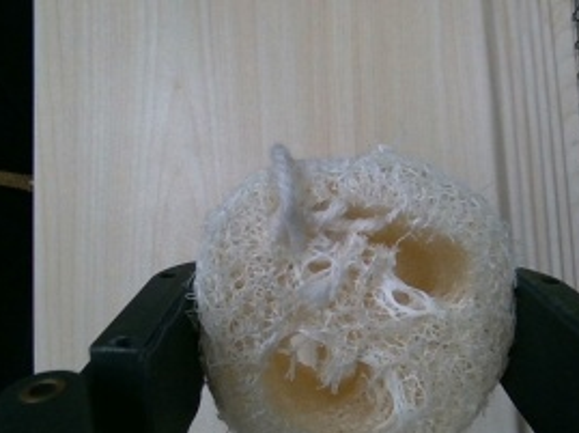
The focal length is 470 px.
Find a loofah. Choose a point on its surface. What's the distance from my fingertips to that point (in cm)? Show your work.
Where the fingertips would meet: pixel (341, 285), depth ≈ 11.2 cm
Loofah: pixel (354, 281), depth ≈ 7.1 cm
Forward = object depth − fingertip depth = 7.1 − 11.2 = -4.1 cm
Right of the fingertips ≈ -0.1 cm
Down from the fingertips ≈ -0.3 cm
Straight-line distance = √(forward² + right² + down²) = √((-4.1)² + (-0.1)² + (-0.3)²) = 4.1 cm
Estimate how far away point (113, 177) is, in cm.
21.2
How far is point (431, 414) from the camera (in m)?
0.073
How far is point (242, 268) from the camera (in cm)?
6.9
